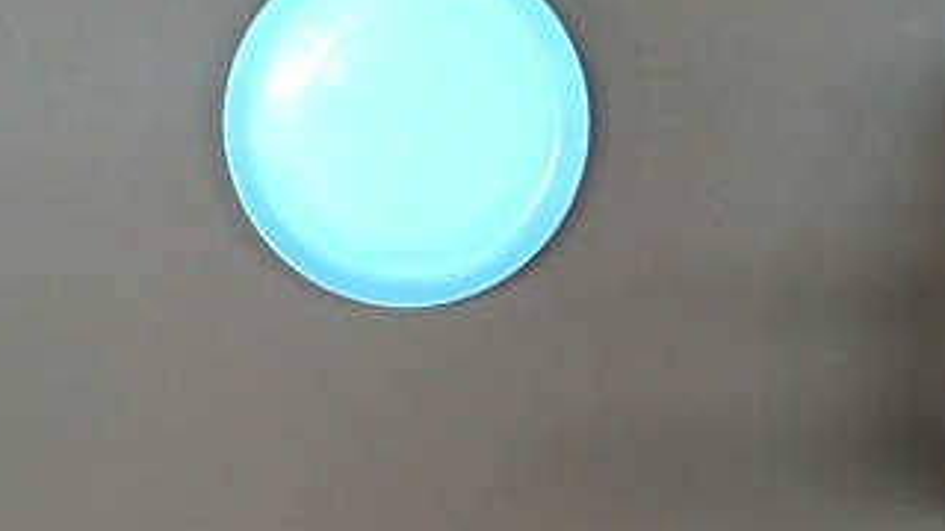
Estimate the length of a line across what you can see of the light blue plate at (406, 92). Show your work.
Real size ≈ 18.5 cm
Edge pixels: (225, 122), (589, 122)
Size in the image = 589 - 225 = 364 px
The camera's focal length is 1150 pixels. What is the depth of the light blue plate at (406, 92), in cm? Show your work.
Depth = focal length · real size / size in the image = 1150 · 18.5 / 364 = 58.4 cm
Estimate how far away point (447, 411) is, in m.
0.622
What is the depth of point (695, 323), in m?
0.610
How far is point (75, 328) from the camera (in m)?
0.621
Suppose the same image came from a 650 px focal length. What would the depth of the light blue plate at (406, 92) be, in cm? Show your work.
Depth = focal length · real size / size in the image = 650 · 18.5 / 364 = 33.0 cm
